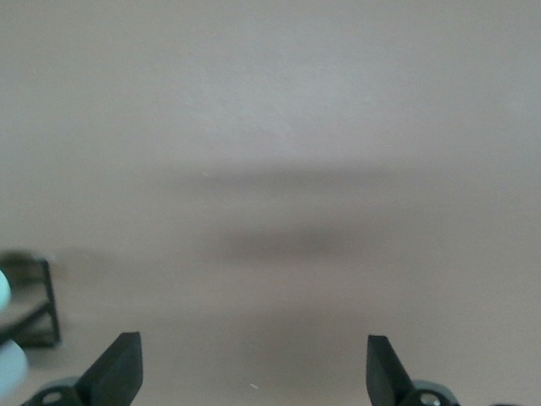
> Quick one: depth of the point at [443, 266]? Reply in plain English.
The distance from the camera to the point at [443, 266] comes out to 53.9cm.
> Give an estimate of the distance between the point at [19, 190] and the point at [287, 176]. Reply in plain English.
The 3D distance between the point at [19, 190] and the point at [287, 176] comes to 36.9cm.
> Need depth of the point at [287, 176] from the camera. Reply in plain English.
In this image, the depth of the point at [287, 176] is roughly 52.1cm.
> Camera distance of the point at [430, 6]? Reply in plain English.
Along the camera's viewing axis, the point at [430, 6] is 47.8cm out.
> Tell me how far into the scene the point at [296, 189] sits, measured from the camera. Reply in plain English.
Measured from the camera, the point at [296, 189] is 52.4cm away.
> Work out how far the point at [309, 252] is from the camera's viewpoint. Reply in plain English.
The point at [309, 252] sits 54.0cm from the camera.
